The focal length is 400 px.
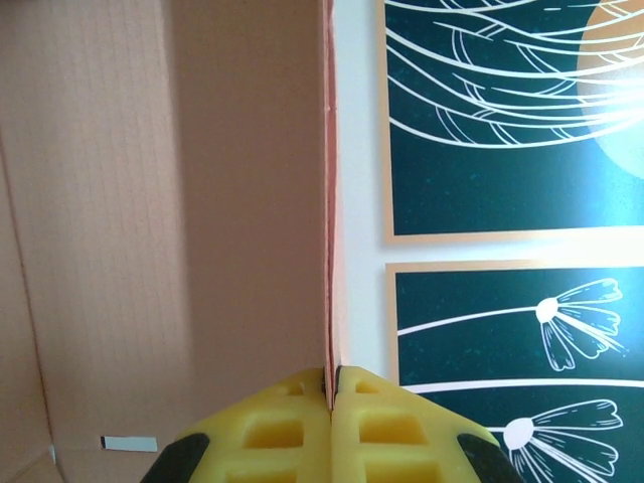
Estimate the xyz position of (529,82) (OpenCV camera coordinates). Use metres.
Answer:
(0.221, -0.174, 0.418)

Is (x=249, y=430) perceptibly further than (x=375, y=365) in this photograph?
No

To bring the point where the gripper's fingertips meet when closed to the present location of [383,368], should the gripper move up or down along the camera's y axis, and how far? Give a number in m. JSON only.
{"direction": "down", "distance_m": 0.113}

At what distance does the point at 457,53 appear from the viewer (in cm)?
42.8

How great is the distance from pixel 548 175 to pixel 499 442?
1.019ft

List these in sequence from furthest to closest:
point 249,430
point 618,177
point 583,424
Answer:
1. point 583,424
2. point 618,177
3. point 249,430

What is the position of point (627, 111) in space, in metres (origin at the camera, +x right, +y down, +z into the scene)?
(0.315, -0.139, 0.405)

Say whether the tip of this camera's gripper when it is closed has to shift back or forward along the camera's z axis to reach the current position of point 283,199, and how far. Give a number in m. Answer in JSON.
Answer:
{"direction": "forward", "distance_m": 0.019}

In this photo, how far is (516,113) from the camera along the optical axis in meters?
0.424

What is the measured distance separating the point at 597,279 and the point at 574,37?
255mm

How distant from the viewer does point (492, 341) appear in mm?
452

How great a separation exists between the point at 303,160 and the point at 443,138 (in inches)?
14.57

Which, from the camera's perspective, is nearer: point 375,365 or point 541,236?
point 541,236

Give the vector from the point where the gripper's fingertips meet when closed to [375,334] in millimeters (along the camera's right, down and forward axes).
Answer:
(62, 72, 381)

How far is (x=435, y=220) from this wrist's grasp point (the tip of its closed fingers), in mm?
383

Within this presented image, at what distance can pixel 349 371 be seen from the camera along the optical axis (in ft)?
0.283

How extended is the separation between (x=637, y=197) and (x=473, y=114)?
19.1cm

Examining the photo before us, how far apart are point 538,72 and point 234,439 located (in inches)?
18.83

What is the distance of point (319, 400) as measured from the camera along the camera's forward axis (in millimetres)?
75

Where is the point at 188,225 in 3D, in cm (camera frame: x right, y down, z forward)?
(-3.9, -0.6, 11.6)

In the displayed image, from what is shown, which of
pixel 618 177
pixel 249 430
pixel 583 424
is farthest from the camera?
pixel 583 424

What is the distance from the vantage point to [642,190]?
1.346 feet

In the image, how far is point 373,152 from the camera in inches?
17.84

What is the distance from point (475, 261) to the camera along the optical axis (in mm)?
446

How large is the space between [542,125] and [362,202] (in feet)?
0.683

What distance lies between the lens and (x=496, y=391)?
45.7 centimetres
